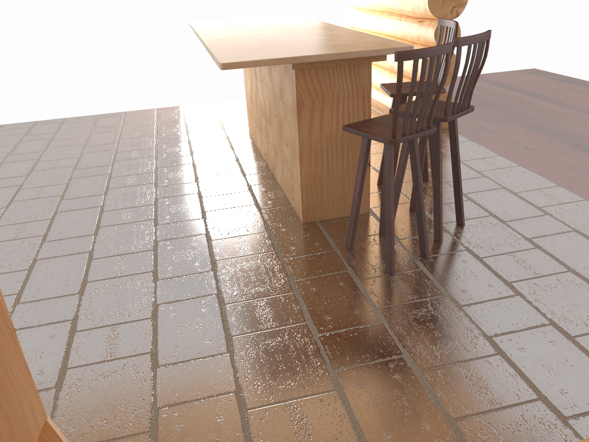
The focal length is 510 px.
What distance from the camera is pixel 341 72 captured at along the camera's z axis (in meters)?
3.42

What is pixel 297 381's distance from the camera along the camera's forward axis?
2.36 m

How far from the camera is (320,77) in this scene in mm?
3407

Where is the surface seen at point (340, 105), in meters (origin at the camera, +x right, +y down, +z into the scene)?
(0.32, -0.80, 3.52)

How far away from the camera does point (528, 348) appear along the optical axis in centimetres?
248

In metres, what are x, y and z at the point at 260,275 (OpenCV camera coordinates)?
(-0.22, 0.34, 3.20)

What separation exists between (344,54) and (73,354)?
88.0 inches

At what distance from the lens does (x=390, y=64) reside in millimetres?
6293

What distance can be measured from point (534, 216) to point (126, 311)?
114 inches

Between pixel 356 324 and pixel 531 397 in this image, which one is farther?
pixel 356 324

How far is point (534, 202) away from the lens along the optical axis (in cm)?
395

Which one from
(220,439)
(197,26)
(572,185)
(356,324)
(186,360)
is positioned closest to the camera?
(220,439)

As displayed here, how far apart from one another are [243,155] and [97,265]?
7.50 ft

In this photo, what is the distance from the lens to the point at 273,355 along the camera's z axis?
8.30ft

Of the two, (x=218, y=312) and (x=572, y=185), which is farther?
(x=572, y=185)

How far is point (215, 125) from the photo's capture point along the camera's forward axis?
6.45 m

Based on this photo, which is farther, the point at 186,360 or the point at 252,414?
the point at 186,360

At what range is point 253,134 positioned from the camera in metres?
5.67

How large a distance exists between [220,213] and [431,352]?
2.13m

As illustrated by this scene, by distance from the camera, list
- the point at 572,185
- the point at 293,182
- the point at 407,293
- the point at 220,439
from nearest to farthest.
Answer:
the point at 220,439
the point at 407,293
the point at 293,182
the point at 572,185

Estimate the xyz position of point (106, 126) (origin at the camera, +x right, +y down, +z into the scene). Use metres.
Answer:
(-2.47, -1.23, 6.69)

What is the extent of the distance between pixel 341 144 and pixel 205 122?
3.39 metres

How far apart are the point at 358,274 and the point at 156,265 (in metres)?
1.33
